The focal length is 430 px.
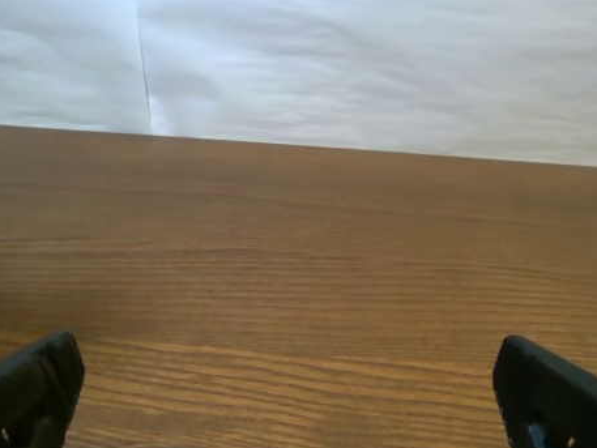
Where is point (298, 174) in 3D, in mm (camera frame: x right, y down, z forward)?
(0, -65, 562)

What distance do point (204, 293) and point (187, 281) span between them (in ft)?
0.073

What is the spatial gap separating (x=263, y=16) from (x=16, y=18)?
330mm

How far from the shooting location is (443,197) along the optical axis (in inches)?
21.08

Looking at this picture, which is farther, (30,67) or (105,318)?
(30,67)

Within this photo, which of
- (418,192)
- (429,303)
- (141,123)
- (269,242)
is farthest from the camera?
(141,123)

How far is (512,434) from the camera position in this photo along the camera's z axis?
9.2 cm

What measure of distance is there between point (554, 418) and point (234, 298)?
0.988 feet

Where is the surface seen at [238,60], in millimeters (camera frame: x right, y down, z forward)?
(-82, -221, 576)

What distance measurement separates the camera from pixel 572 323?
36.0 cm

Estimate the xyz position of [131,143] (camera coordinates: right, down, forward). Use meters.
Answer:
(-0.242, -0.117, 0.611)

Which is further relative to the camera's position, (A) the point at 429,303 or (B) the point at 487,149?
(B) the point at 487,149

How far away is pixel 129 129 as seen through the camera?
63.9 cm

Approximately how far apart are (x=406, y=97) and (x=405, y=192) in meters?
0.151

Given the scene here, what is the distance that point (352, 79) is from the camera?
586mm

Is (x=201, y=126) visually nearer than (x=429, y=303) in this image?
No

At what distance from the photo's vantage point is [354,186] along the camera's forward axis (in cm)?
54.4

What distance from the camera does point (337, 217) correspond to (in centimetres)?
48.0

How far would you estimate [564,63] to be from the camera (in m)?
0.567

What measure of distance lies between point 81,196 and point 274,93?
289 millimetres

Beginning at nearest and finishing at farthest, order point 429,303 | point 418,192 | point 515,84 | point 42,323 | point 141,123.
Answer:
point 42,323 → point 429,303 → point 418,192 → point 515,84 → point 141,123

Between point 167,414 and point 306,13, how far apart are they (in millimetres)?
484

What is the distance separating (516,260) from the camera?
0.431 m
